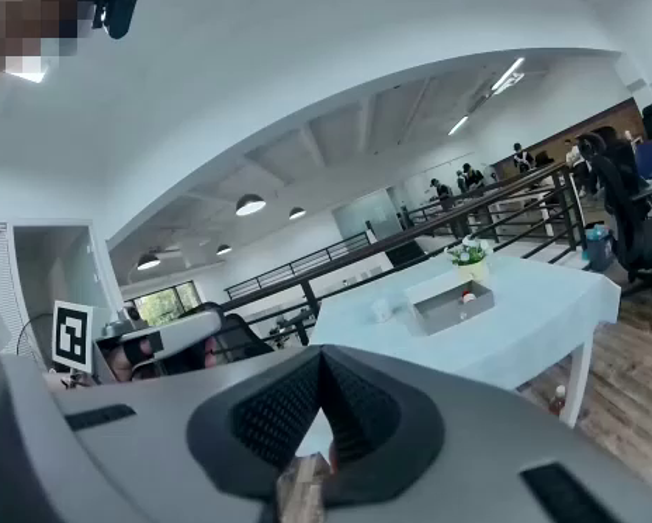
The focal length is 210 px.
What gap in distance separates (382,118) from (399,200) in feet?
9.102

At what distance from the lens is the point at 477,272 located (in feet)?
2.572

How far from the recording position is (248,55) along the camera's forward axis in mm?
1319

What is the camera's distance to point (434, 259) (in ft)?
4.426

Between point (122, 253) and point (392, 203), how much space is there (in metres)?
7.503

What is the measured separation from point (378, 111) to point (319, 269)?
169.46 inches

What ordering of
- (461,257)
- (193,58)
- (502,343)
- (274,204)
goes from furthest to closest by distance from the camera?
(274,204) → (193,58) → (461,257) → (502,343)

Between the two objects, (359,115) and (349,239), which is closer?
(359,115)

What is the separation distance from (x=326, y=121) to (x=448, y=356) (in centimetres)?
466.0

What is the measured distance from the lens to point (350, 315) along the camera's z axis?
108.1 cm

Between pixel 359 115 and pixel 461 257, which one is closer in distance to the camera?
pixel 461 257

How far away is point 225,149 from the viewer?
1.534 meters

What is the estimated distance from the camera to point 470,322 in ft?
1.946

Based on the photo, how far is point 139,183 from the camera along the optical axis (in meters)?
1.673

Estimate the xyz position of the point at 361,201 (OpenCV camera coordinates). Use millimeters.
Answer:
(1167, -1913, 6597)

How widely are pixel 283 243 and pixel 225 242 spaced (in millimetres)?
1809

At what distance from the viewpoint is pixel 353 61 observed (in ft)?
4.280

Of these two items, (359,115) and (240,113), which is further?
(359,115)

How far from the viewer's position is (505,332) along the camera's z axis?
47.0cm

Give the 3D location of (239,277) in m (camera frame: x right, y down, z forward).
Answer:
(-2.872, 0.575, 6.785)

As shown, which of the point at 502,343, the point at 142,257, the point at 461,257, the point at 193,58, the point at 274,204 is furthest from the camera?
the point at 274,204

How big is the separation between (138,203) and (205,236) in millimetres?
3974

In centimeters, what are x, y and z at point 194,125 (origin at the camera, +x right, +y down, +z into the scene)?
(-121.1, -121.9, 151.2)
